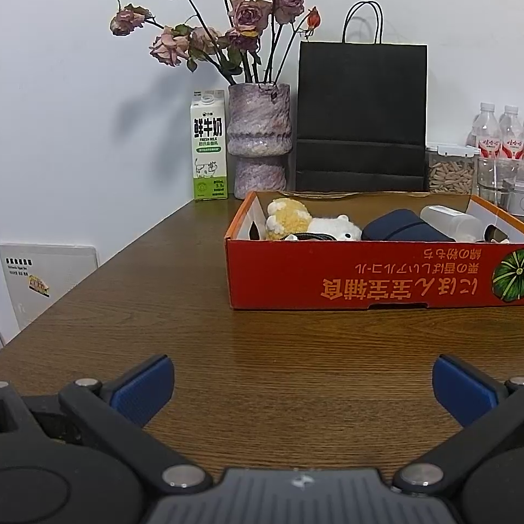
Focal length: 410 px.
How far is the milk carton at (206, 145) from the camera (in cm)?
86.7
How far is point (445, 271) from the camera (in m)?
0.373
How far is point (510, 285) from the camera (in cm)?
38.2
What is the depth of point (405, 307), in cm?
39.6
